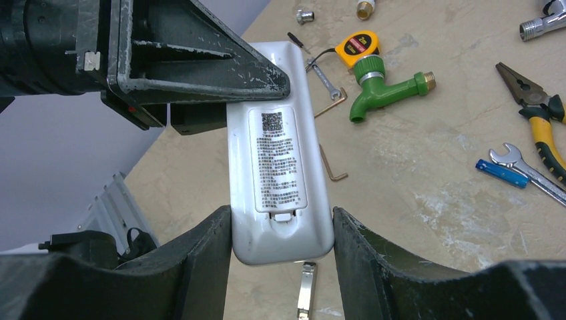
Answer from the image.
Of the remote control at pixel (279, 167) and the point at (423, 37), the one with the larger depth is the point at (423, 37).
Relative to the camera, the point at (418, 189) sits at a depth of 30.5 cm.
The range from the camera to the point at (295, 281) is 32.5 cm.
